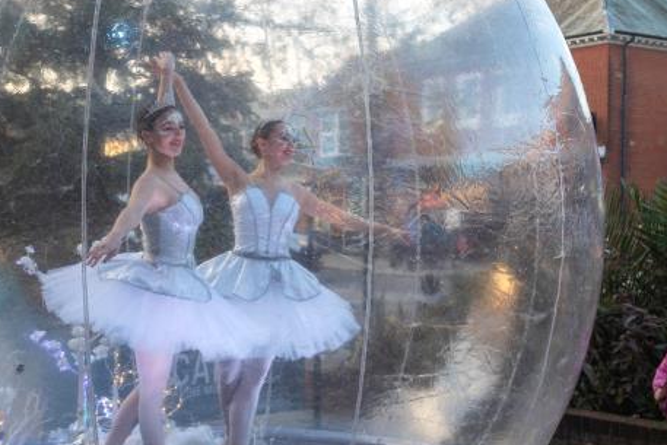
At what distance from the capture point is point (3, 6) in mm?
3866

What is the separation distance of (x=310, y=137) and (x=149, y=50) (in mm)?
575

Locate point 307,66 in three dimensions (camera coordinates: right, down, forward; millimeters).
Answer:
(-85, -503, 3744)

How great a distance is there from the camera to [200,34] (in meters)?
3.68

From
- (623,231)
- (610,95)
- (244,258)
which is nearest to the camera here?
(244,258)

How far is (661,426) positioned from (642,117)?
81.7ft

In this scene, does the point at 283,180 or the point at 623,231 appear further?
the point at 623,231

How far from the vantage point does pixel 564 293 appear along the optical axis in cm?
435

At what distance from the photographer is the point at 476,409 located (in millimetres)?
4144

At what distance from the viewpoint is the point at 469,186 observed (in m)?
3.96

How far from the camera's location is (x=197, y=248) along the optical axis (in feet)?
11.9

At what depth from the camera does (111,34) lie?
12.1ft

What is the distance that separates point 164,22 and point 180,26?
53 millimetres

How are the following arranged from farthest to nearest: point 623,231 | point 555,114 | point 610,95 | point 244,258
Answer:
1. point 610,95
2. point 623,231
3. point 555,114
4. point 244,258

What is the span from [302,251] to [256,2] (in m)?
0.81

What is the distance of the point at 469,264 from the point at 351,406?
629 millimetres

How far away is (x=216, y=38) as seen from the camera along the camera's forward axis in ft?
12.1

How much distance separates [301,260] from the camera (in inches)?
146

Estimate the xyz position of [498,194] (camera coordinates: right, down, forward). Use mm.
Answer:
(571, -96, 4045)

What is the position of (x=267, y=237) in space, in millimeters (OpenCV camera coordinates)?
(-207, 46, 3658)

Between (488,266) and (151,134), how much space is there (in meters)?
1.25

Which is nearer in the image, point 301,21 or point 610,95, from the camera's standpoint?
point 301,21
